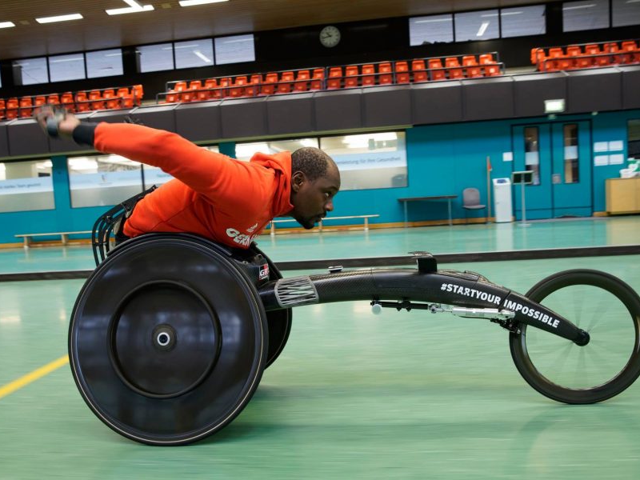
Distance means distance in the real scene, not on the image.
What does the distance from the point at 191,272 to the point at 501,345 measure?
2170mm

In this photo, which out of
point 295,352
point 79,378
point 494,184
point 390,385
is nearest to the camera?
point 79,378

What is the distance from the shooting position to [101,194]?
17.4 m

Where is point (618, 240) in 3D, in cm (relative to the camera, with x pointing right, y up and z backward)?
(466, -1, -817)

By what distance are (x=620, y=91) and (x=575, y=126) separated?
4.71 feet

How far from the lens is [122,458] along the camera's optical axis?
197 centimetres

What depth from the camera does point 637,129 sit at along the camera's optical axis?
1560cm

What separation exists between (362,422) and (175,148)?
1.37m

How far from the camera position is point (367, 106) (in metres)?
15.3

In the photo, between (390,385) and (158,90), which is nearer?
(390,385)

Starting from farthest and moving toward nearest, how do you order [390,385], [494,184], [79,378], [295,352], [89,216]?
[89,216] → [494,184] → [295,352] → [390,385] → [79,378]

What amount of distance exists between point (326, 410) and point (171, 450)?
27.7 inches

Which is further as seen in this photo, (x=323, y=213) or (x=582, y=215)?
(x=582, y=215)

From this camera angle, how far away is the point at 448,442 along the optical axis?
2.01 m

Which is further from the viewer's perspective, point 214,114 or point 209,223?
point 214,114

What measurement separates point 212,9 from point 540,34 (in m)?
11.0

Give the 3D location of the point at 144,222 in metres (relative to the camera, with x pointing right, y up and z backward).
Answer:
(-0.75, 0.07, -2.21)

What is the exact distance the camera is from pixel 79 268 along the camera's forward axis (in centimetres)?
842

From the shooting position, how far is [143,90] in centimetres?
1982

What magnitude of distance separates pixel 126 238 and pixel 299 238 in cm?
1097

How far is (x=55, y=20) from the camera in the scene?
15.9 meters

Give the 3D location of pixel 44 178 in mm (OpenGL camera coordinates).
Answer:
(-9443, 2122, -17664)

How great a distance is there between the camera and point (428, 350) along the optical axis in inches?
129
